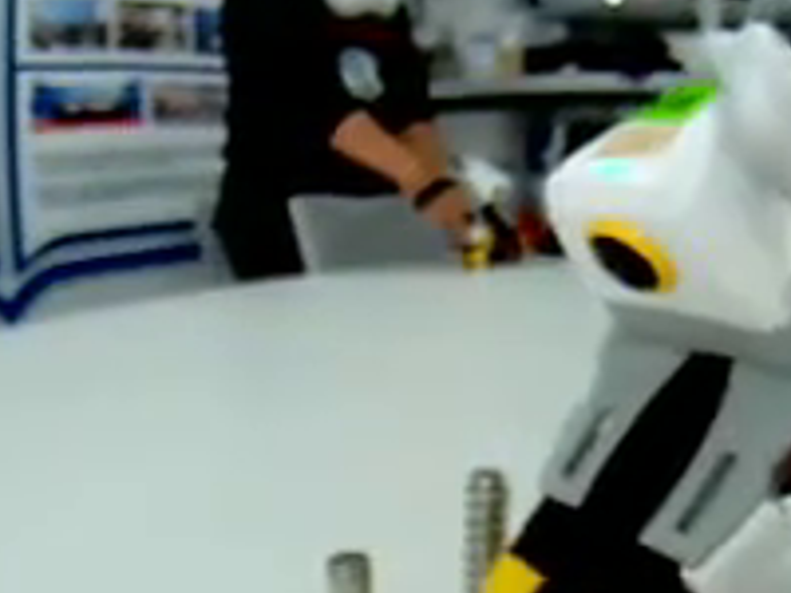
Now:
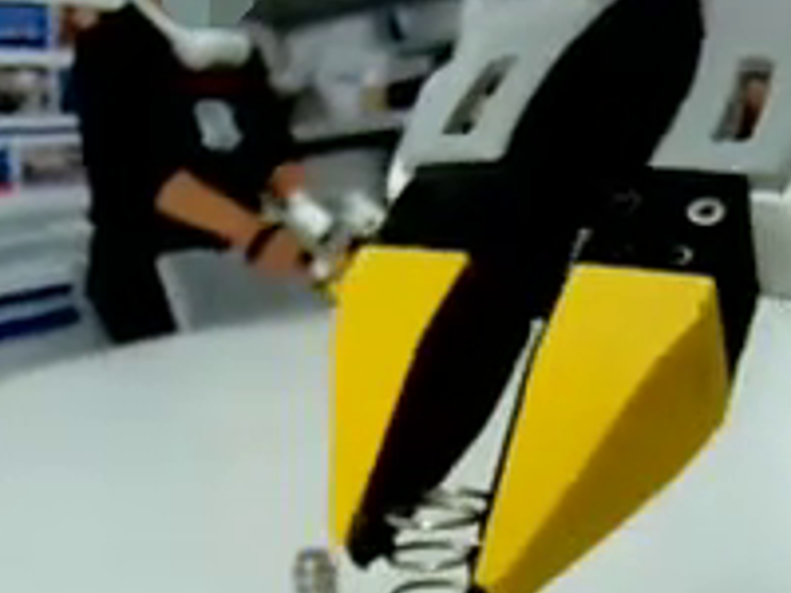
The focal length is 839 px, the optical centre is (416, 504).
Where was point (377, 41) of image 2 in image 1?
[514, 4]
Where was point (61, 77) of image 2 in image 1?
[198, 16]
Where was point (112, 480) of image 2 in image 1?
[251, 405]
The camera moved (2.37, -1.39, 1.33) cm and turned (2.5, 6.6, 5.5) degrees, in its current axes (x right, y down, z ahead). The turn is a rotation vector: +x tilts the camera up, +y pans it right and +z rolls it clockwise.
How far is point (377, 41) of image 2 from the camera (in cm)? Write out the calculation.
In image 1: (514, 4)
Lens distortion: too large to triangulate
Depth ≈ 313.1 cm
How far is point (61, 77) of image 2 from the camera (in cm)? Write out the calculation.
In image 1: (198, 16)
Lens distortion: too large to triangulate
Depth ≈ 218.3 cm
